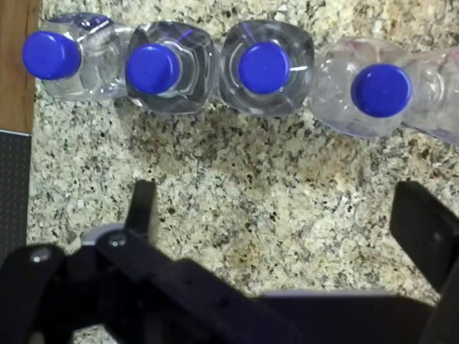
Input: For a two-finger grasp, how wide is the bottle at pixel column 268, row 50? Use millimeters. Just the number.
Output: 60
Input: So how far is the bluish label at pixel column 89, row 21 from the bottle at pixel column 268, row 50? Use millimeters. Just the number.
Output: 136
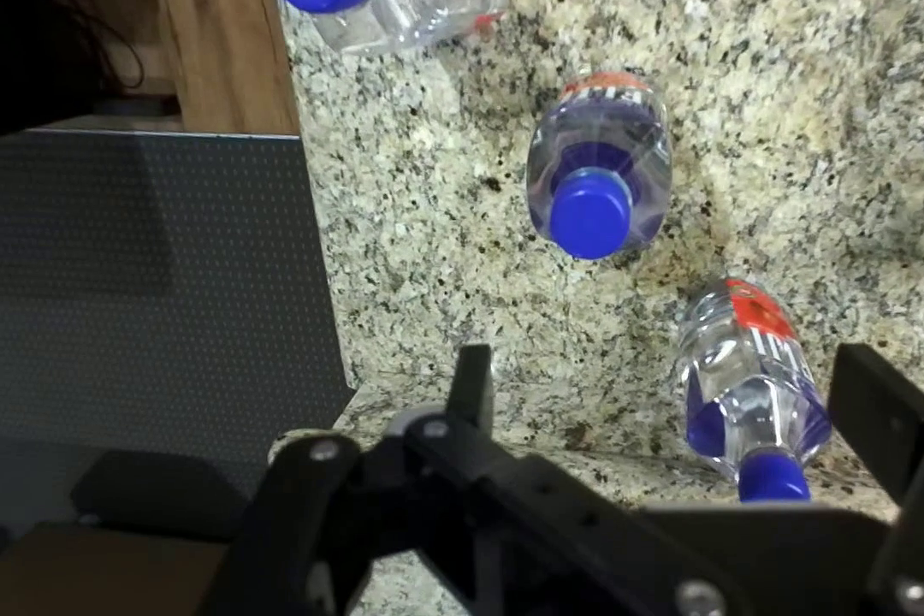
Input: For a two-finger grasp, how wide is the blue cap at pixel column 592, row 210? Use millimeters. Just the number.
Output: 28
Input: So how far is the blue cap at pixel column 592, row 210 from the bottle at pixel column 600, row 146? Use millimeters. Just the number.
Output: 34
